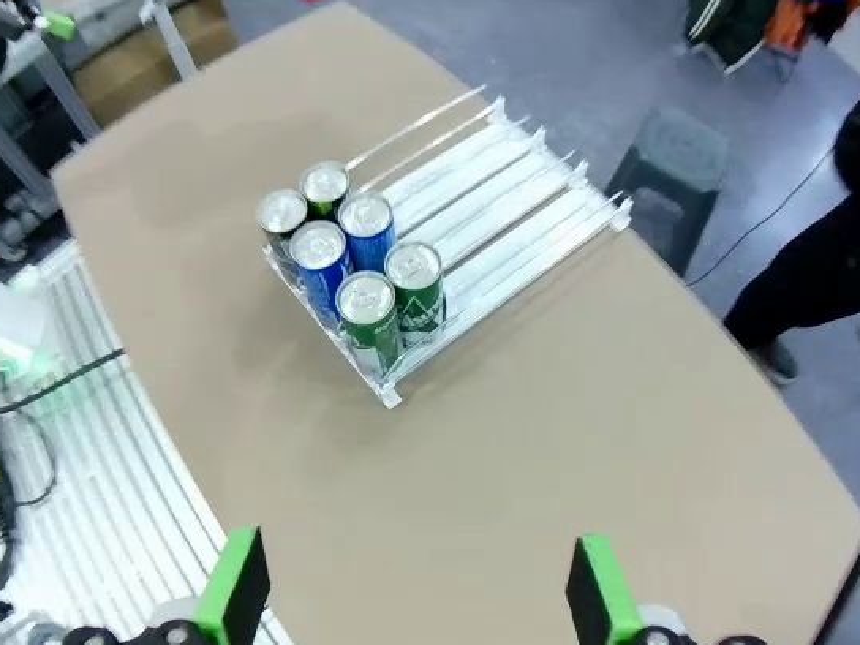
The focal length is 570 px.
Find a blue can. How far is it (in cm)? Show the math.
Location: (364, 214)
Endpoints: (346, 235), (393, 230)
Apparent size = √((393 − 346)² + (235 − 230)²) = 47 px
True size ≈ 4.5 cm
Depth = focal length × true size ÷ apparent size = 570 × 4.5 ÷ 47 = 54.6 cm
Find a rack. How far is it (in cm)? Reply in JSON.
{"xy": [505, 206], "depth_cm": 66.9}
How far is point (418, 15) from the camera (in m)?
2.074
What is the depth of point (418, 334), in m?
0.581
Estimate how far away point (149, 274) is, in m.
0.683
